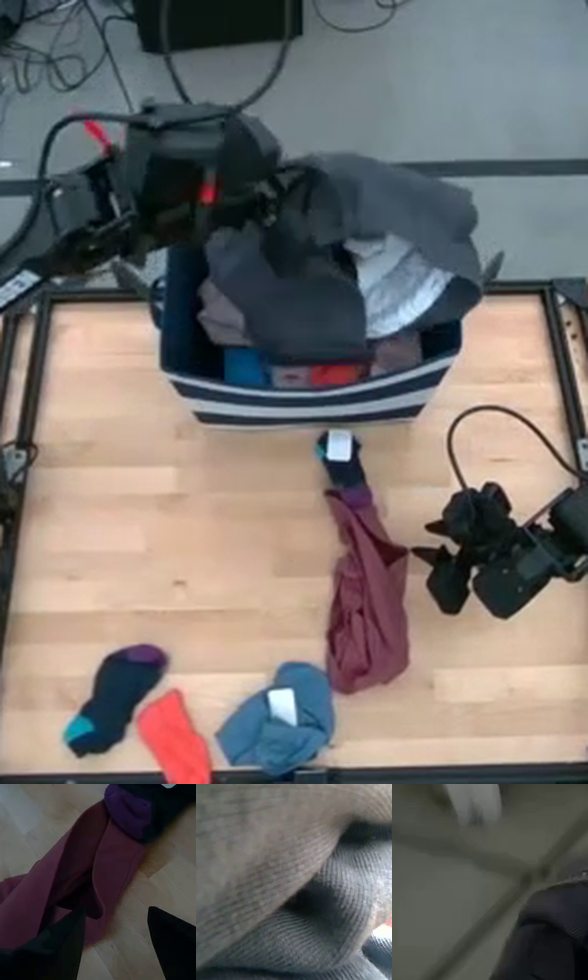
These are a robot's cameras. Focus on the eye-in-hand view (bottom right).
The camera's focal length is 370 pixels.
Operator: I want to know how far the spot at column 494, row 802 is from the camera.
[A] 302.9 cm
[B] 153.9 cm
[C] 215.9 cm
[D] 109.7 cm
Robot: [C]
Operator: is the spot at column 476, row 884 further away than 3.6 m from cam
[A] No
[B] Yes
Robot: [A]
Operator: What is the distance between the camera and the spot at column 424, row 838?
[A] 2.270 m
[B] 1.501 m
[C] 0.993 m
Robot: [A]
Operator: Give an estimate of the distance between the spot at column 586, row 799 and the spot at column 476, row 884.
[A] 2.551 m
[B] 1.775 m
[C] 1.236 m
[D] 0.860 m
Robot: [D]
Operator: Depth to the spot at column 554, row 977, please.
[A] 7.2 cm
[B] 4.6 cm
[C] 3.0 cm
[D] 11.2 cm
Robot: [A]
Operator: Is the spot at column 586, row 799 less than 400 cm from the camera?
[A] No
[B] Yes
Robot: [B]
